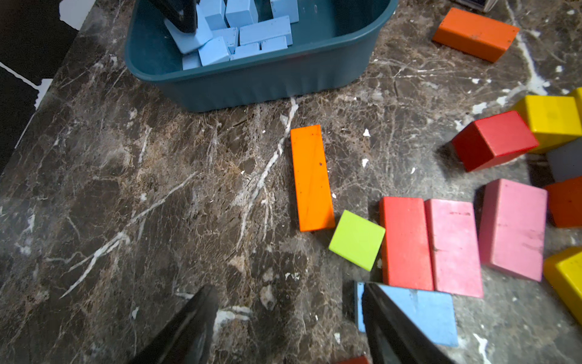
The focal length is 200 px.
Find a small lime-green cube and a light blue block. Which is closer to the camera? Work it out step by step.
Small lime-green cube: pixel (356, 240), depth ≈ 14.2 cm
Light blue block: pixel (273, 28), depth ≈ 23.4 cm
Comparison: 14.2 < 23.4
Answer: small lime-green cube
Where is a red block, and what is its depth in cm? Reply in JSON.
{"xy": [407, 271], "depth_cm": 14.4}
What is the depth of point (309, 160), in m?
0.18
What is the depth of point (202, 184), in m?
0.21
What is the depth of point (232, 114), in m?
0.23
